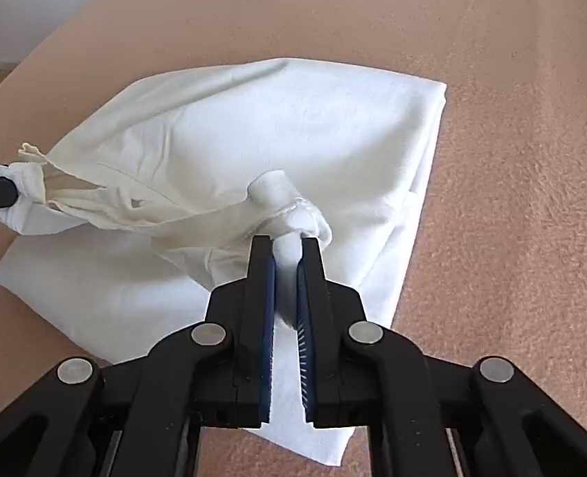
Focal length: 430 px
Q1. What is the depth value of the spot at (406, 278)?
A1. 17.8cm

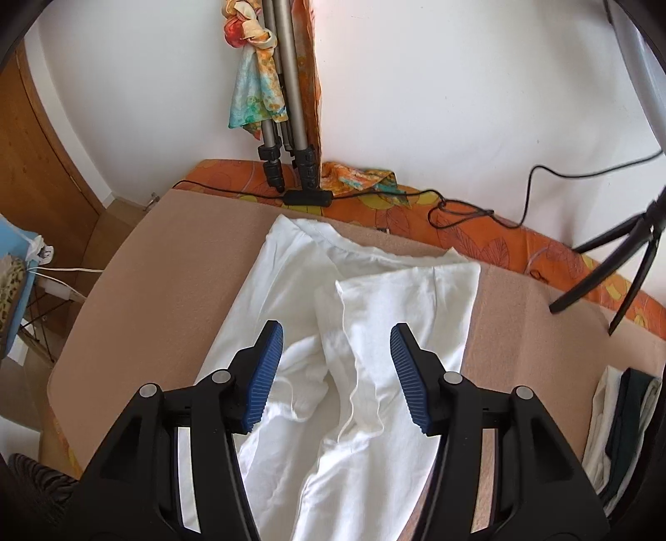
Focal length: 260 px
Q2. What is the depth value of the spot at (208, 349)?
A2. 23.5cm

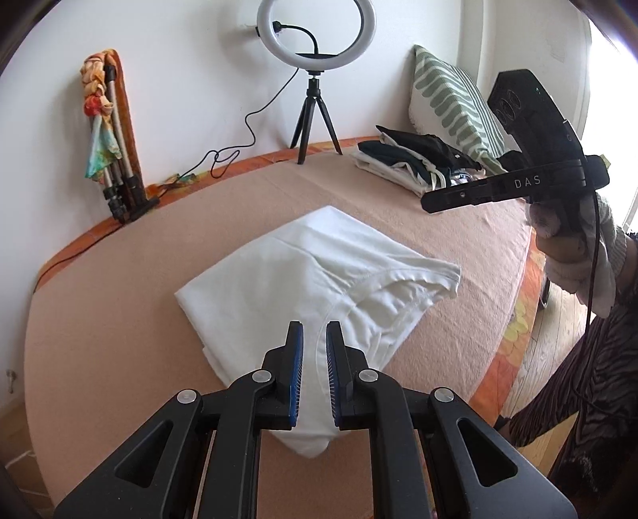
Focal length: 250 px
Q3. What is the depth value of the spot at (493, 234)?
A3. 34.6cm

